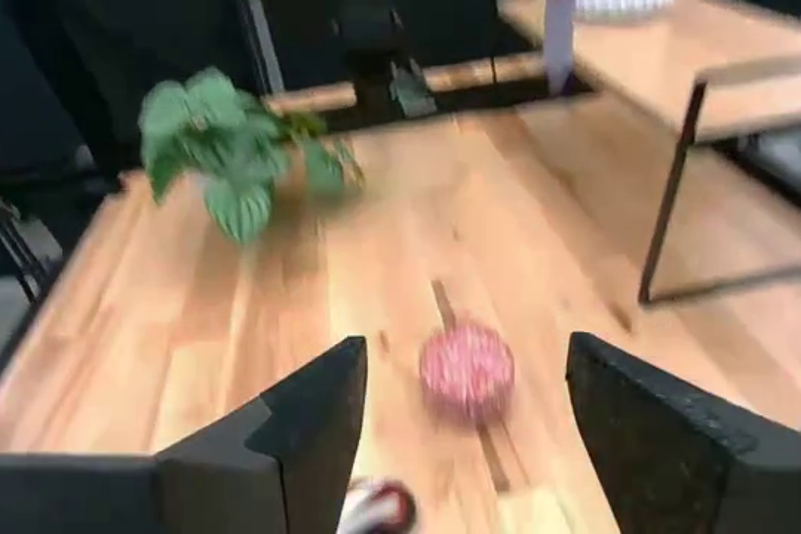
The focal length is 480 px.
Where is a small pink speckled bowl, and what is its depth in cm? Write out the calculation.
Position in the image: (466, 364)
Endpoints: (467, 321), (467, 422)
Apparent span = 422 - 321 = 101 px
Physical span ≈ 6.7 cm
Distance = focal length · physical span / apparent span = 480 · 6.7 / 101 = 31.8 cm
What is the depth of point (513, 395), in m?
0.335
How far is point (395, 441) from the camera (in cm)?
31.7
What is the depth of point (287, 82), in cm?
142.4
